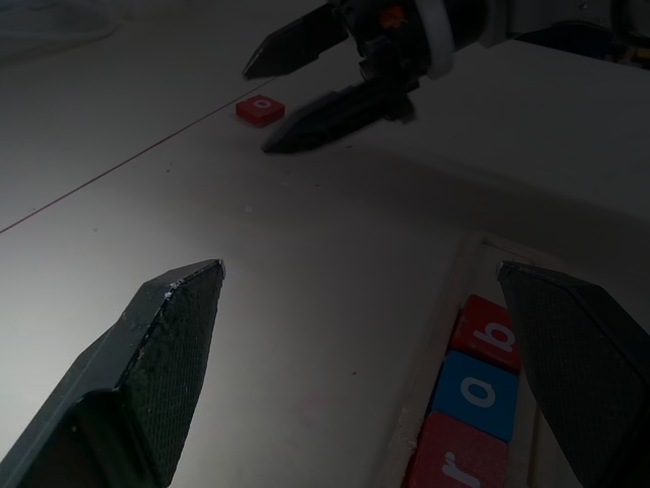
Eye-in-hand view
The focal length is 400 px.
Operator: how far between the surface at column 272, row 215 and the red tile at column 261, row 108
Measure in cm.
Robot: approx 12.4 centimeters
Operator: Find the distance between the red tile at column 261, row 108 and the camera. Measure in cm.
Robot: Close to 32.4 centimeters.
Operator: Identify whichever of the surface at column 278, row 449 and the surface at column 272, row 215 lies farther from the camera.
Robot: The surface at column 272, row 215, it's more distant.
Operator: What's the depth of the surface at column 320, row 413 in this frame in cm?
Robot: I'd estimate 16.3 centimeters.
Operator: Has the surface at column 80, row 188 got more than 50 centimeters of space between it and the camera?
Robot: Nope
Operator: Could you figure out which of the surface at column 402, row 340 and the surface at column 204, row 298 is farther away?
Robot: The surface at column 402, row 340, it's more distant.
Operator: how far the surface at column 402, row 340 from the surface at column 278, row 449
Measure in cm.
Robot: Somewhere around 7.4 centimeters.
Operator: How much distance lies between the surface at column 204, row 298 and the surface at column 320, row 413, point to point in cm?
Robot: 9.5 centimeters
